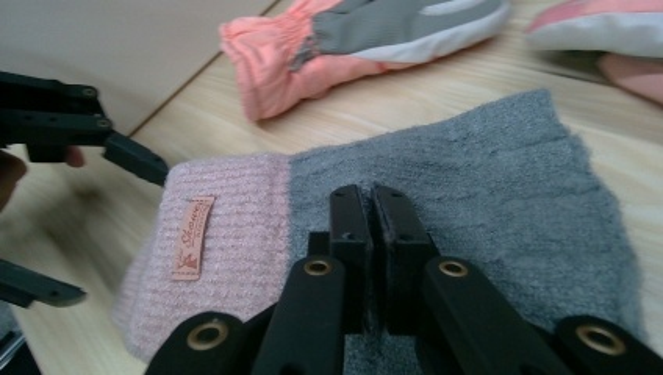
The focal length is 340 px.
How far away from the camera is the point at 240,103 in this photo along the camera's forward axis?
0.274 m

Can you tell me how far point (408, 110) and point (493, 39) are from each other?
0.080 metres

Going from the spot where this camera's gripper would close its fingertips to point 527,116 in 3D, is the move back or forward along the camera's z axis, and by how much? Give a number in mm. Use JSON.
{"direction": "forward", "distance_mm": 37}

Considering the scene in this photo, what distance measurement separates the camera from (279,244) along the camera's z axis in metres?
0.102

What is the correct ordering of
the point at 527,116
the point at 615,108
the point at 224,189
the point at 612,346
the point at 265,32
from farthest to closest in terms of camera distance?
1. the point at 265,32
2. the point at 615,108
3. the point at 527,116
4. the point at 224,189
5. the point at 612,346

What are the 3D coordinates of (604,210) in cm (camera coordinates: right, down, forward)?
(8.7, 0.7, 10.7)

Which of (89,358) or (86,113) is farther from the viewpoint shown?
(86,113)

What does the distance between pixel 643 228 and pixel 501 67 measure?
12.0cm

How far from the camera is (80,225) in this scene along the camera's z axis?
0.830 feet

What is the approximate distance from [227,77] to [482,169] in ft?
0.795

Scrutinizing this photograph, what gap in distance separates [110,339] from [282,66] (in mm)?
191

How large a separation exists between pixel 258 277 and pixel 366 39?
7.02 inches

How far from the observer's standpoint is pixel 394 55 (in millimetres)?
218

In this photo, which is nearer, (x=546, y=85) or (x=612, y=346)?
(x=612, y=346)

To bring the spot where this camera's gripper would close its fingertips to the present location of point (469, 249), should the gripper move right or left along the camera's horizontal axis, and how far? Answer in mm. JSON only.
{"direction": "right", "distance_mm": 34}

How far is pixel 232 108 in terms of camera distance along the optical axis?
0.897 ft

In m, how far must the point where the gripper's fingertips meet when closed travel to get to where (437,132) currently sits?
0.074

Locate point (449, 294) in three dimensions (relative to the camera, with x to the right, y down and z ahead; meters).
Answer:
(0.021, 0.019, 0.061)

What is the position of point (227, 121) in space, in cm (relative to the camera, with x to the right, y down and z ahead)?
(-8.1, -5.2, 26.6)

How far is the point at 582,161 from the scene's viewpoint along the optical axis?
4.84 inches

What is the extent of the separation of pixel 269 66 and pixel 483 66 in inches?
5.43

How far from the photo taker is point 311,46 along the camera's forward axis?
0.222 meters

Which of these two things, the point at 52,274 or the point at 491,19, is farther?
the point at 52,274

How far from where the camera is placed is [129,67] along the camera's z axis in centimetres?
27.9

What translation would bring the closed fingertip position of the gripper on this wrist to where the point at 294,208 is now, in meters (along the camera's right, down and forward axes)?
(-0.021, 0.001, 0.001)

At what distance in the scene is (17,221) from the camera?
281 millimetres

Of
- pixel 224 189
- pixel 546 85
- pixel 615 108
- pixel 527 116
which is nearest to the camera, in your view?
pixel 224 189
